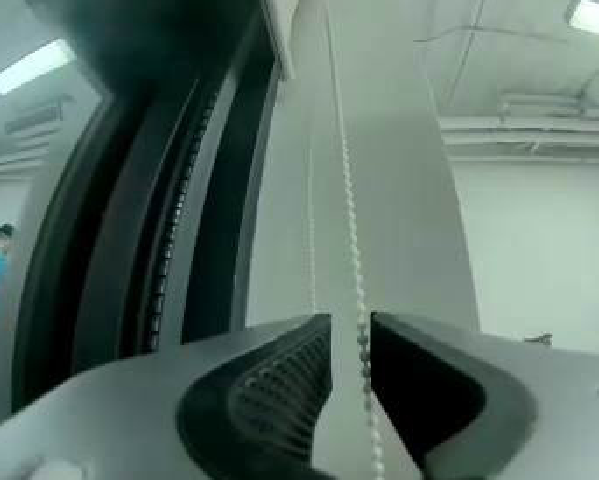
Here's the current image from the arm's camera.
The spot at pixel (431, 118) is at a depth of 29.3 cm.
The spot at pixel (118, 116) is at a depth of 28.3 cm.
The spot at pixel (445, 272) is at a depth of 24.2 cm.
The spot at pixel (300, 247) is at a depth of 28.5 cm.
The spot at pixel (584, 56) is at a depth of 94.8 cm.
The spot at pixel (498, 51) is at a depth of 118.5 cm.
